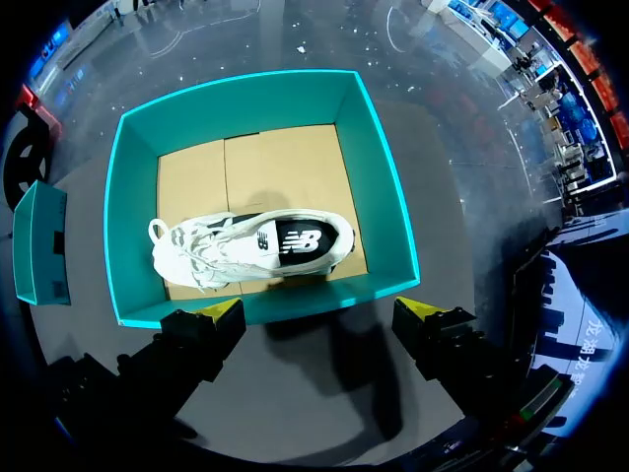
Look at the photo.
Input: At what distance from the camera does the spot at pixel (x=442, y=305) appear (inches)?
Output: The spot at pixel (x=442, y=305) sits about 14in away.
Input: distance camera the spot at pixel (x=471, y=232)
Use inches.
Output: 51in from the camera.
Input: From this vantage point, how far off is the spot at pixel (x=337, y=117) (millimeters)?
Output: Approximately 337mm.
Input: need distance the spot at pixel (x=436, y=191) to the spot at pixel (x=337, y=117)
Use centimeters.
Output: Roughly 26cm.
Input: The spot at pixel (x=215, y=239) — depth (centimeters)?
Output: I'd say 23cm.
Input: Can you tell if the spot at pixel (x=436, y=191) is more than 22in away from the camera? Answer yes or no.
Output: no
